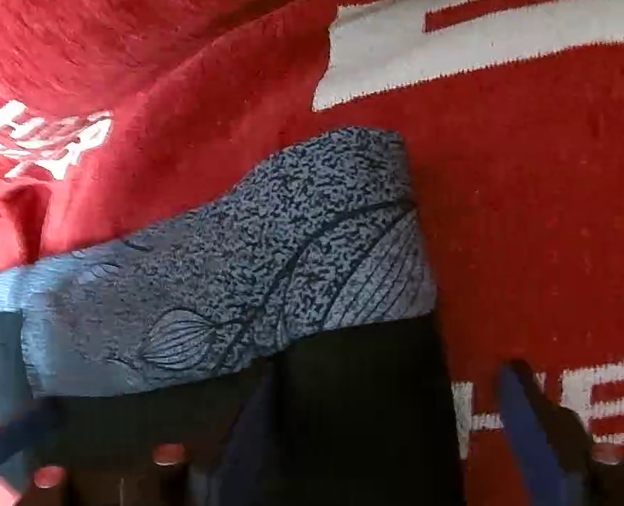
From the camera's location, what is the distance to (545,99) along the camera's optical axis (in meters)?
0.123

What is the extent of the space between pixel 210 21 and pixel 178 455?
17.2cm

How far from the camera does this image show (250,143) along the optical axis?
18.6 cm

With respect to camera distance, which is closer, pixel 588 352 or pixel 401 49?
pixel 588 352

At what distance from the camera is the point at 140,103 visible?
0.709 feet

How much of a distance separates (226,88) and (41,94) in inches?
5.03

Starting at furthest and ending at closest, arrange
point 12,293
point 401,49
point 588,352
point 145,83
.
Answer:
point 12,293 → point 145,83 → point 401,49 → point 588,352

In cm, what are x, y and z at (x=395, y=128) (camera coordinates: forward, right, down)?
(15.0, 2.9, -4.5)

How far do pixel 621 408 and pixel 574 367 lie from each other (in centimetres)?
2.0

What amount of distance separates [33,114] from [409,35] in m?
0.238

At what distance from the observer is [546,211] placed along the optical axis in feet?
0.383

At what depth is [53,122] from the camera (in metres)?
0.258

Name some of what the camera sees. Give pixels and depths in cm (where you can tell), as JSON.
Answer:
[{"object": "pants", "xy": [356, 485]}, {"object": "red blanket", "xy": [612, 200], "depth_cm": 10.6}]

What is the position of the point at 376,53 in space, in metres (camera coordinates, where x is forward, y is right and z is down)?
(0.162, 0.024, -0.081)

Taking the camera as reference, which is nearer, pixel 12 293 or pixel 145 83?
pixel 145 83

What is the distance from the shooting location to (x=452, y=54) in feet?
0.475

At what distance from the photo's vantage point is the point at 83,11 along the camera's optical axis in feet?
0.500

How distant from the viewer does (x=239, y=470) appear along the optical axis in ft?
0.281
